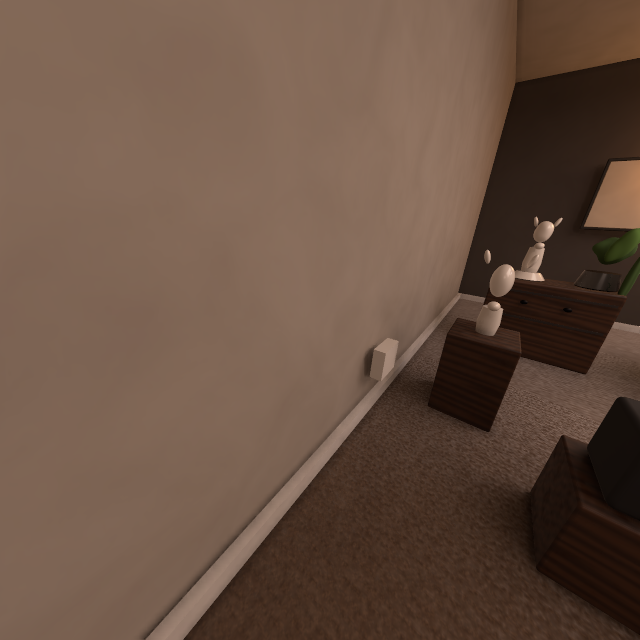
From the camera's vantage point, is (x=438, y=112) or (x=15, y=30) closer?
(x=15, y=30)

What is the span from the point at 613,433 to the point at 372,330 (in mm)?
951

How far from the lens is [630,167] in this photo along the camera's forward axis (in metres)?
2.867

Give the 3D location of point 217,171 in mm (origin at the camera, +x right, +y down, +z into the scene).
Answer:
(-200, -290, 484)

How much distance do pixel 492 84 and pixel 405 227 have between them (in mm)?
2096

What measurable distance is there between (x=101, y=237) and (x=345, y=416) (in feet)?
4.407

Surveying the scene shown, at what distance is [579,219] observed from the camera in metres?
3.307

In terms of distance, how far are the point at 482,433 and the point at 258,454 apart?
1359mm

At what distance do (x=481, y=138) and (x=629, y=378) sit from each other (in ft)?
8.509

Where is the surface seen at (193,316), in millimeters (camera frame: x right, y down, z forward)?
(-267, -7, 523)

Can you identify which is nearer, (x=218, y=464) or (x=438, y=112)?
(x=218, y=464)

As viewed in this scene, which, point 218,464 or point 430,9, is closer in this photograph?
point 218,464

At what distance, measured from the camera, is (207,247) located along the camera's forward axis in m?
0.508

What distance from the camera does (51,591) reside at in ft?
1.455

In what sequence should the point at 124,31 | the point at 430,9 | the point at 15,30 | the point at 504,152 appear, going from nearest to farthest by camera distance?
1. the point at 15,30
2. the point at 124,31
3. the point at 430,9
4. the point at 504,152

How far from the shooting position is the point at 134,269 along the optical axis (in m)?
0.416

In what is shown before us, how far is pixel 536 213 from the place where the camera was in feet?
11.600

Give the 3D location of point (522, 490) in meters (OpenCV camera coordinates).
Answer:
(0.952, 0.802, 1.164)

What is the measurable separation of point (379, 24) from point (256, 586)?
5.963ft

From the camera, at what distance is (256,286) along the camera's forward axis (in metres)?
0.639

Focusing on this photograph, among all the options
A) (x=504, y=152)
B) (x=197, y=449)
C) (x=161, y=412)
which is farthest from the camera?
(x=504, y=152)

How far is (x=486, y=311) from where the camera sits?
4.715 ft

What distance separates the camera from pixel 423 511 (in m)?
1.052
